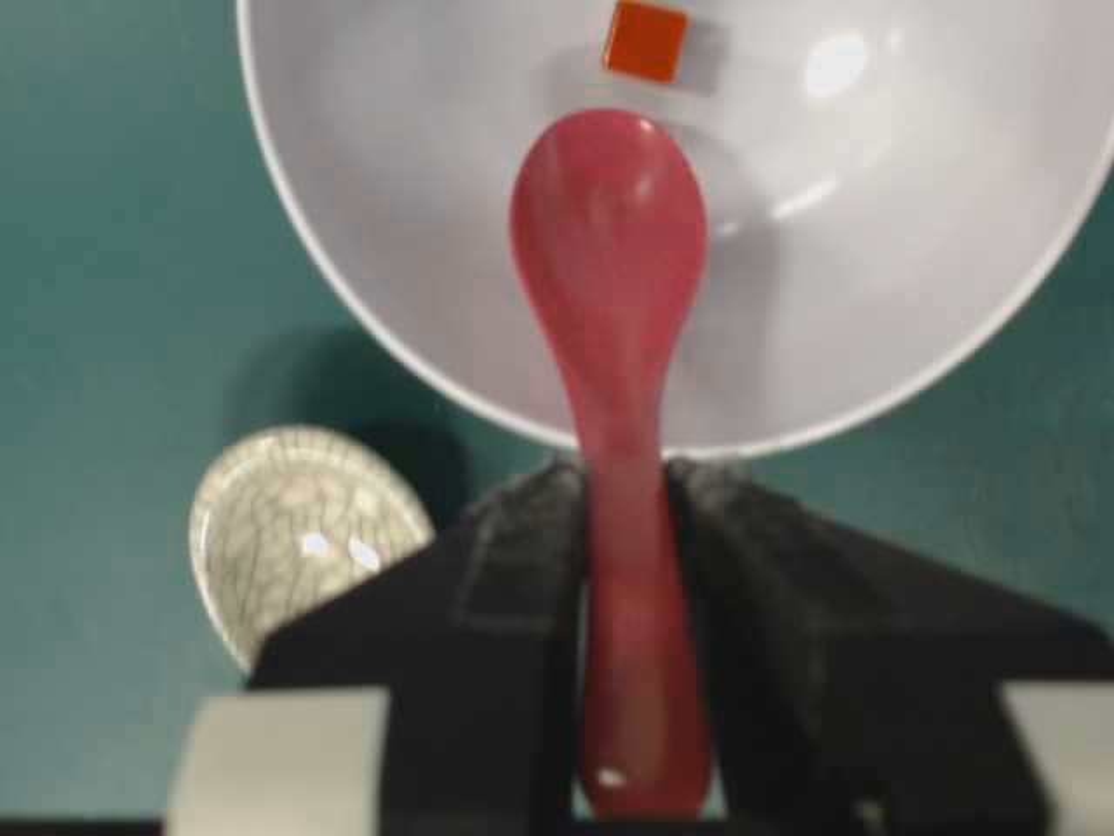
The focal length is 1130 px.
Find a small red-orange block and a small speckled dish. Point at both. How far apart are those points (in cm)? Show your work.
Small red-orange block: pixel (648, 33), depth ≈ 23.3 cm
Small speckled dish: pixel (303, 514), depth ≈ 29.3 cm
Difference across the image ≈ 13.3 cm
Depth difference = 29.3 - 23.3 = 6.0 cm
Straight-line distance = √(difference across the image² + depth difference²) = √(13.3² + 6.0²) = 14.6 cm
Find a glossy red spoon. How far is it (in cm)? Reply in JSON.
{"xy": [648, 749], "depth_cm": 13.4}
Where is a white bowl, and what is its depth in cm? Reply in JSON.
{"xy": [899, 157], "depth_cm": 23.2}
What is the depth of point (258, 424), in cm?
29.4
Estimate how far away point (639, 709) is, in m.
0.137
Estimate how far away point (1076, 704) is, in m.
0.076
